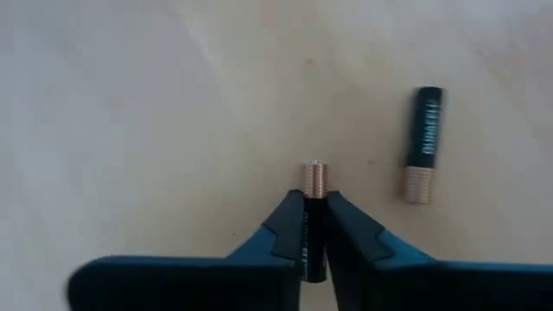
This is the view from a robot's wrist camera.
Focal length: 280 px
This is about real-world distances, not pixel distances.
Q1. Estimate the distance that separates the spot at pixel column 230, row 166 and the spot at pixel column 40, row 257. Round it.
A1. 8cm

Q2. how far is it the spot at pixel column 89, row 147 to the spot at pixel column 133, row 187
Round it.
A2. 2cm

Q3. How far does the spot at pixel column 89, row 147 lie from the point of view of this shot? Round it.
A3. 11cm

